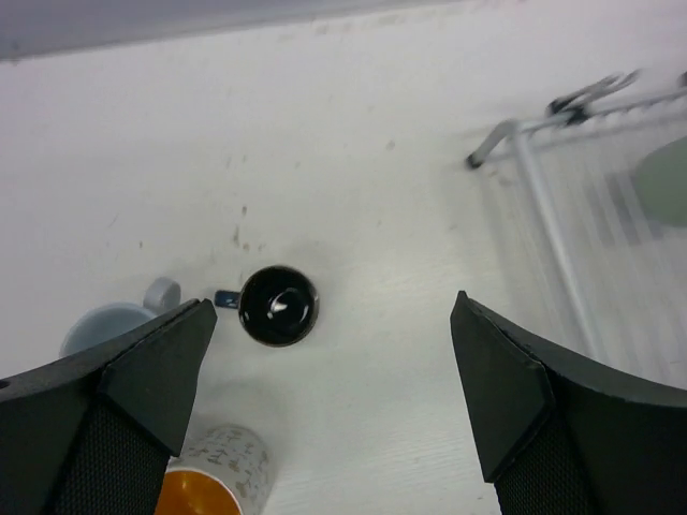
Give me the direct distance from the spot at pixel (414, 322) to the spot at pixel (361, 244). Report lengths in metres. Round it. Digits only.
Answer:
0.09
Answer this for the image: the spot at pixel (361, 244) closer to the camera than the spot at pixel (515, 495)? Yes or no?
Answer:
no
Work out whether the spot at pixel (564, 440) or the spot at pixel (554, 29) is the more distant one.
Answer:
spot at pixel (554, 29)
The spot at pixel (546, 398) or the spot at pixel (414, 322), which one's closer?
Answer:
spot at pixel (546, 398)
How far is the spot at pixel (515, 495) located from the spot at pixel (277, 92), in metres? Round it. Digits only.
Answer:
0.43
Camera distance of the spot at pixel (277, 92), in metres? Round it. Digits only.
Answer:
0.44
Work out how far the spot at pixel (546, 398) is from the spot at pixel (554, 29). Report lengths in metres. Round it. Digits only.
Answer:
0.51
